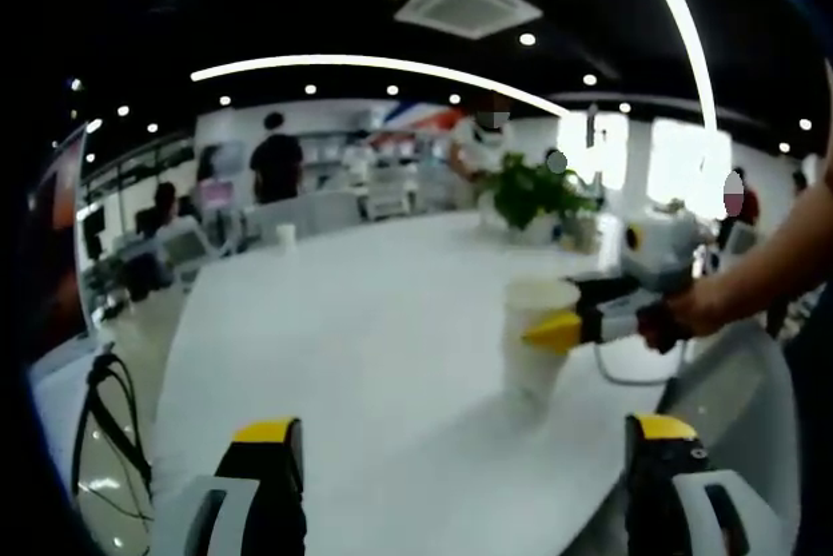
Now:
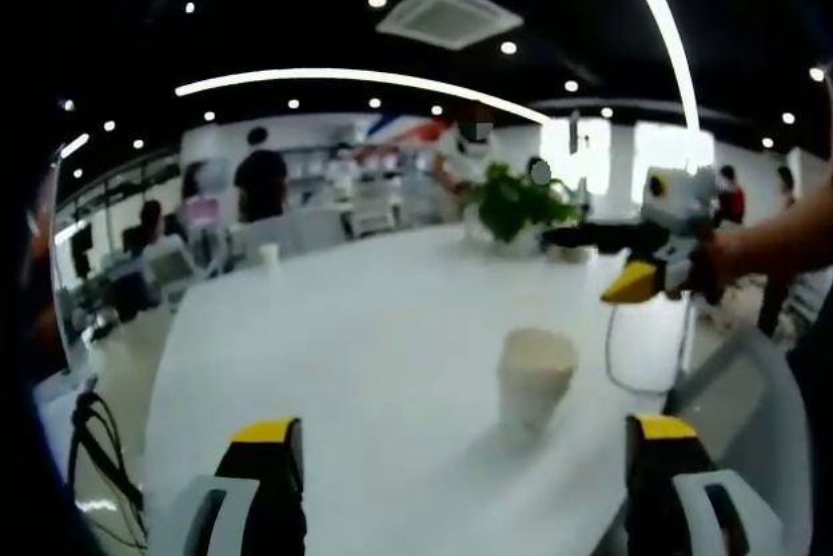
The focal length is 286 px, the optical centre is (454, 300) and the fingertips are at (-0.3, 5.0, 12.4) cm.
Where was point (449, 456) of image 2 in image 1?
[452, 434]
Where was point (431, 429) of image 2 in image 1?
[436, 408]
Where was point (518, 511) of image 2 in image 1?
[515, 489]
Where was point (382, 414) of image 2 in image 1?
[389, 392]
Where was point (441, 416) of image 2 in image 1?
[446, 395]
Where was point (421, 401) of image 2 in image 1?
[428, 380]
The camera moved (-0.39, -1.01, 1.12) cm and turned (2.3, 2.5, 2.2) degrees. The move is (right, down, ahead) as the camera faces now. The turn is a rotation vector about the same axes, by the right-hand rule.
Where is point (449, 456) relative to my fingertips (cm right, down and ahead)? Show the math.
In image 1: (452, 434)
Lens distortion: too large to triangulate
Depth by eye ≈ 28.2 cm
Right of the camera ≈ -0.6 cm
Down from the camera ≈ 17.3 cm
From the fingertips = (right, down, depth) − fingertips = (-0.6, 17.3, 28.2) − (-0.3, 5.0, 12.4) = (-0.3, 12.3, 15.8) cm
Between the fingers? no
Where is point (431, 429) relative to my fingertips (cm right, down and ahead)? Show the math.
In image 1: (436, 408)
Lens distortion: small
With the camera's turn undone = (436, 408) rotated by (-2.3, -2.5, -2.2) degrees = (428, 423)
Disparity in y = 423 − 429 = -6 px, too small to triangulate
Depth by eye ≈ 31.8 cm
Right of the camera ≈ -2.7 cm
Down from the camera ≈ 15.6 cm
From the fingertips = (right, down, depth) − fingertips = (-2.7, 15.6, 31.8) − (-0.3, 5.0, 12.4) = (-2.4, 10.6, 19.4) cm
Between the fingers? no
